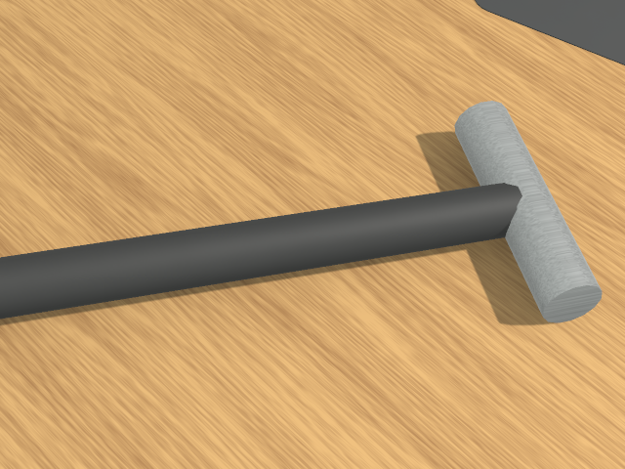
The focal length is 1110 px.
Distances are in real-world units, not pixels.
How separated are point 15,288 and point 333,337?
0.429 ft

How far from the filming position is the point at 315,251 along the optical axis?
468 millimetres

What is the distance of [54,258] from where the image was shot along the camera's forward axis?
1.457 ft

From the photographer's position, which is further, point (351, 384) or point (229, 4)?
point (229, 4)

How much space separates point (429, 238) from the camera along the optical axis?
1.581ft

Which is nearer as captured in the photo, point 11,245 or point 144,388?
point 144,388

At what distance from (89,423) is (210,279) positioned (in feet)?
0.25

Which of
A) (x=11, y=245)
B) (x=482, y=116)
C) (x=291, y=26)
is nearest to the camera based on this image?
(x=11, y=245)

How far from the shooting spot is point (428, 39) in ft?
1.93

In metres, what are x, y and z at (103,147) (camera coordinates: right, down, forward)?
(-0.098, -0.041, 0.518)

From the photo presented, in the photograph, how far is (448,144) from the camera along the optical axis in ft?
1.78

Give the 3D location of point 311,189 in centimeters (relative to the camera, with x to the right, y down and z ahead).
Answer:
(-0.1, -2.1, 51.5)

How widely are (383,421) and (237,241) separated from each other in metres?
0.09

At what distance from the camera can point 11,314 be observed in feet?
1.45

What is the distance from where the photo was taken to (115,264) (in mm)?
447

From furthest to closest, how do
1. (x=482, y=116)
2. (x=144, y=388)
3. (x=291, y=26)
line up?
1. (x=291, y=26)
2. (x=482, y=116)
3. (x=144, y=388)

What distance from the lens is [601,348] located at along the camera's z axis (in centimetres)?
47.5

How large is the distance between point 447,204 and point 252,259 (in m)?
0.09

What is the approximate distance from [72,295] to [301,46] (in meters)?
0.20

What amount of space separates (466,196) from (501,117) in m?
0.05

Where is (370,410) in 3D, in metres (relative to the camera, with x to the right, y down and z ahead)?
(0.023, 0.071, 0.444)

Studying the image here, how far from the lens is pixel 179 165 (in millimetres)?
516
